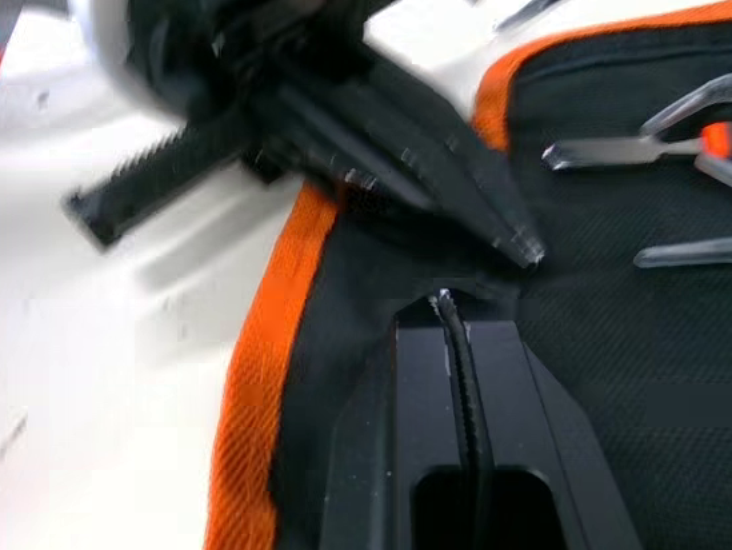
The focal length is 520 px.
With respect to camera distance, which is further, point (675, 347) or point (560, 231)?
point (560, 231)

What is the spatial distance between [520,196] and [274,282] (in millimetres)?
57

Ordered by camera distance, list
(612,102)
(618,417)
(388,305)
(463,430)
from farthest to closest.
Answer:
(612,102)
(388,305)
(618,417)
(463,430)

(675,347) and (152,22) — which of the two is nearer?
(675,347)

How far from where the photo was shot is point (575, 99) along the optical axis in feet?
0.460

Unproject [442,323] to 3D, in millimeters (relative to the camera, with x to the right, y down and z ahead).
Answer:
(12, 8, 82)

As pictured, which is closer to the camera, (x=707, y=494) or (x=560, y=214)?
(x=707, y=494)

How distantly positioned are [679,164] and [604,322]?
48 mm

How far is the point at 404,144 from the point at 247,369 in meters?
0.055

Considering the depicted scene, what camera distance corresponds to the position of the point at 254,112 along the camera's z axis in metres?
0.122

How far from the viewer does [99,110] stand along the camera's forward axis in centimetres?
23.5

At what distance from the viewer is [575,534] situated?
0.051m

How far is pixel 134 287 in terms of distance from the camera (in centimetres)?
15.0

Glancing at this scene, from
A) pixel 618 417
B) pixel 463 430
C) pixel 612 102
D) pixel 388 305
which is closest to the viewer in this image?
pixel 463 430

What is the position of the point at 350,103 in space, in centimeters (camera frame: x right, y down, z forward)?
(-0.3, -3.7, 11.3)

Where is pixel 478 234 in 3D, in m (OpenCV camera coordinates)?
(0.023, -0.008, 0.106)

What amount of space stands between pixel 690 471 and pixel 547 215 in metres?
0.059

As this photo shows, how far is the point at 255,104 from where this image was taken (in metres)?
0.119

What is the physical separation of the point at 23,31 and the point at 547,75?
0.338 meters

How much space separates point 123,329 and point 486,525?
113 mm

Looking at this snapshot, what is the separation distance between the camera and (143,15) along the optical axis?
0.383 feet

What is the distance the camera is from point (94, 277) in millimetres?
158

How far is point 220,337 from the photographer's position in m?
0.129
